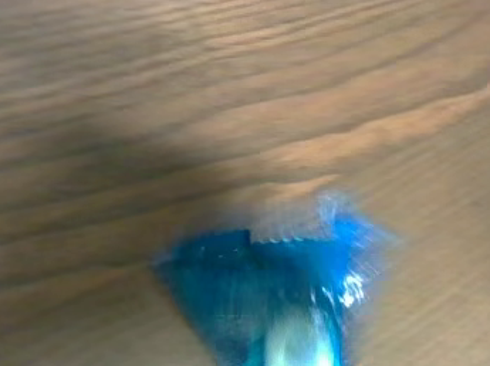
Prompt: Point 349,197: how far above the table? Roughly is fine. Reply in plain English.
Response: Its height is 0.00 metres.

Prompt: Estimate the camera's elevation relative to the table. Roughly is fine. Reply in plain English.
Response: It's 0.20 metres up.

